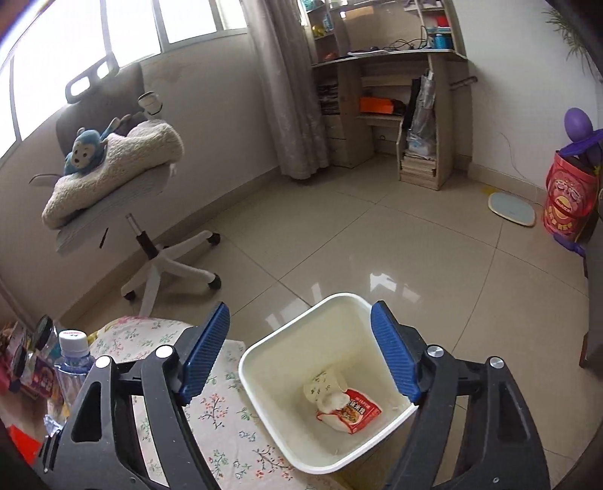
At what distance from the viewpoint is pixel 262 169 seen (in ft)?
4.754

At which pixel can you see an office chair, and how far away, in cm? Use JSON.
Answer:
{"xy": [124, 181], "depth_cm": 47.6}

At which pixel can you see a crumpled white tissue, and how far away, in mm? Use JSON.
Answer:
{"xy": [335, 401], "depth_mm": 387}

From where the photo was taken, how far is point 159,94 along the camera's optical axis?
0.855 meters

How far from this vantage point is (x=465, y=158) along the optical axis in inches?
41.44

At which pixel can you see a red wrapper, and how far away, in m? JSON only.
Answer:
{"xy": [355, 412], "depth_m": 0.379}

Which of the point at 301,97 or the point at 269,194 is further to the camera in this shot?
the point at 269,194

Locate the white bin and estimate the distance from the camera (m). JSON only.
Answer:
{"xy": [264, 400], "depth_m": 0.282}

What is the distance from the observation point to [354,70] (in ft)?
3.704

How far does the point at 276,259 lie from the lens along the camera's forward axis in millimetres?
904

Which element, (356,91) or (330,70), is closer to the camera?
(330,70)

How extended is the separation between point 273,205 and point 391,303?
84.6cm

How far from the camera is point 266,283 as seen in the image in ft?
2.668

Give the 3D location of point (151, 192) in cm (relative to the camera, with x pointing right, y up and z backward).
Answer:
(-42.3, 15.2, -54.3)

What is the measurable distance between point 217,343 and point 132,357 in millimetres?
436

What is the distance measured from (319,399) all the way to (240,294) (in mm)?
485

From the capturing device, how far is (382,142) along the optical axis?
4.919 feet

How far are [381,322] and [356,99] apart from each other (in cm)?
151.6

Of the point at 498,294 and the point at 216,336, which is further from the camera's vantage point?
the point at 498,294

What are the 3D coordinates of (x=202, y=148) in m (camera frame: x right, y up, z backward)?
(-0.565, 0.558, -1.151)

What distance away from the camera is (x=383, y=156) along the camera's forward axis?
1499mm
